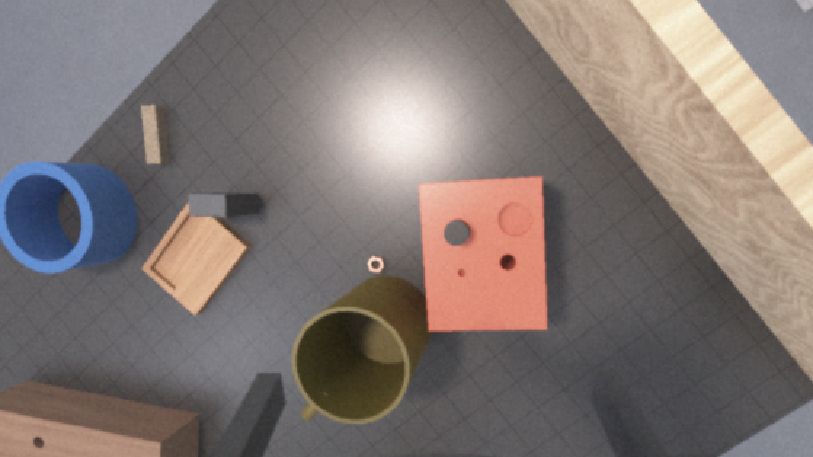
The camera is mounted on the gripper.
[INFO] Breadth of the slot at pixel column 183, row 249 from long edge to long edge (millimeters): 31 mm
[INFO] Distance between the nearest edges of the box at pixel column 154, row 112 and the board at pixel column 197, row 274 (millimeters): 40 mm
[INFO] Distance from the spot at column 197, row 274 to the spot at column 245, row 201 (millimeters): 92 mm
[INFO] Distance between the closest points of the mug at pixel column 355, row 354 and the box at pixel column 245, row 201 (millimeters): 112 mm
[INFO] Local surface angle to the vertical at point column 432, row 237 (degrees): 90 degrees
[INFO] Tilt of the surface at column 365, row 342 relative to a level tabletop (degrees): 1 degree
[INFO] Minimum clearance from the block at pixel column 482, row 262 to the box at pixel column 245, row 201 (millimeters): 163 mm
